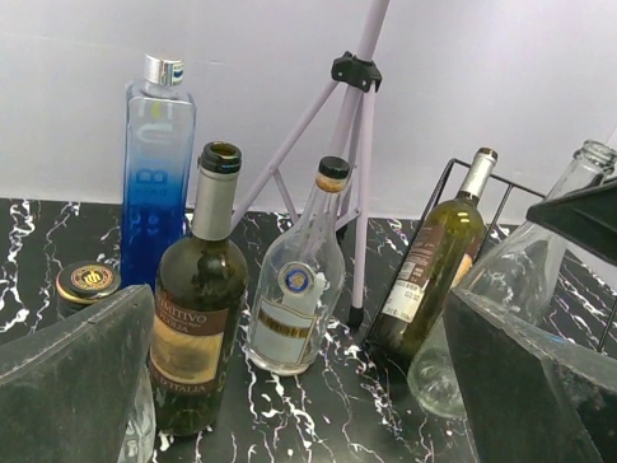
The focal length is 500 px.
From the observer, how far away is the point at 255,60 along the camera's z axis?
28.32 inches

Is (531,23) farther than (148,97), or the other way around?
(531,23)

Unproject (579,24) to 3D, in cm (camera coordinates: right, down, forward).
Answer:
(45.1, -34.4, 82.7)

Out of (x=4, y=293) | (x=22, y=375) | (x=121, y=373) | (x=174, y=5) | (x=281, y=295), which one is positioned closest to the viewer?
(x=22, y=375)

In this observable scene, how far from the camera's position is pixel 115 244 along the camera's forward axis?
69.1 centimetres

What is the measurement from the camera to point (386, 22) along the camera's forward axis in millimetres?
739

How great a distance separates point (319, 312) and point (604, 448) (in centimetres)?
45.1

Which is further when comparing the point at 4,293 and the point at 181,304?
the point at 4,293

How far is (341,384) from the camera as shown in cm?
57.9

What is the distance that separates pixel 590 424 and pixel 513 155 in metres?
0.96

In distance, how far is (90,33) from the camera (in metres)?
0.64

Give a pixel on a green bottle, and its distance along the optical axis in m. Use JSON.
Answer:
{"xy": [422, 274], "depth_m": 0.587}

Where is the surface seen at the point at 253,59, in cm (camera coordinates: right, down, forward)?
(-7.9, -24.8, 71.7)

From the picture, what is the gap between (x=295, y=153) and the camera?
2.700 ft

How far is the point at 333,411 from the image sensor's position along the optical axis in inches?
21.42

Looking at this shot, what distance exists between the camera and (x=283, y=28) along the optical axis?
705mm

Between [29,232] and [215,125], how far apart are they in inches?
11.85

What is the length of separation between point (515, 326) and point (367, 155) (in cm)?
51.0
